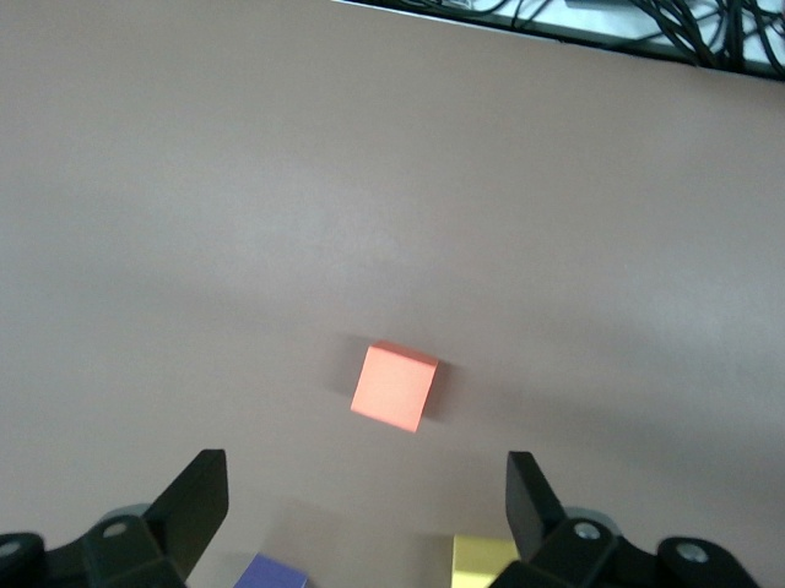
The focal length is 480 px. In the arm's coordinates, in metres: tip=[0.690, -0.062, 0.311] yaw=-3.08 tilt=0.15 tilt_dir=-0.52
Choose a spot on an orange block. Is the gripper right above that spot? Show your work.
Orange block: at (396, 376)
Spot straight below the gripper: (423, 368)
Offset right in the picture ≈ -0.024 m
Offset up in the picture ≈ -0.008 m
Picture right, in the arm's axes = (cos(yaw), sin(yaw)) = (cos(-3.08), sin(-3.08)) = (-0.998, -0.062)
Picture up, in the arm's axes = (-sin(yaw), cos(yaw)) = (0.062, -0.998)
Move = offset right × picture right + offset up × picture up = -0.024 × (-0.998, -0.062) + (-0.008) × (0.062, -0.998) = (0.023, 0.009) m
Target = tip + move = (0.690, -0.062) + (0.023, 0.009) = (0.713, -0.053) m
Distance to move = √(0.023² + 0.009²) = 0.025 m
Lined up (within 0.02 m)? 0.025 ≥ 0.02, so no
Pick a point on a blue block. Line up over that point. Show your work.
Blue block: at (265, 569)
Spot straight below the gripper: (423, 368)
Offset right in the picture ≈ -0.172 m
Offset up in the picture ≈ -0.220 m
Picture right, in the arm's axes = (cos(yaw), sin(yaw)) = (cos(-3.08), sin(-3.08)) = (-0.998, -0.062)
Picture up, in the arm's axes = (-sin(yaw), cos(yaw)) = (0.062, -0.998)
Move = offset right × picture right + offset up × picture up = -0.172 × (-0.998, -0.062) + (-0.220) × (0.062, -0.998) = (0.158, 0.230) m
Target = tip + move = (0.690, -0.062) + (0.158, 0.230) = (0.848, 0.168) m
Distance to move = √(0.158² + 0.230²) = 0.279 m
Lined up to begin with (within 0.02 m)? 0.279 ≥ 0.02, so no
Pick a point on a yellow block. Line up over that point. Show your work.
Yellow block: at (481, 557)
Spot straight below the gripper: (423, 368)
Offset right in the picture ≈ 0.050 m
Offset up in the picture ≈ -0.184 m
Picture right, in the arm's axes = (cos(yaw), sin(yaw)) = (cos(-3.08), sin(-3.08)) = (-0.998, -0.062)
Picture up, in the arm's axes = (-sin(yaw), cos(yaw)) = (0.062, -0.998)
Move = offset right × picture right + offset up × picture up = 0.050 × (-0.998, -0.062) + (-0.184) × (0.062, -0.998) = (-0.061, 0.181) m
Target = tip + move = (0.690, -0.062) + (-0.061, 0.181) = (0.629, 0.119) m
Distance to move = √((-0.061)² + 0.181²) = 0.191 m
Lined up to begin with (within 0.02 m)? 0.191 ≥ 0.02, so no
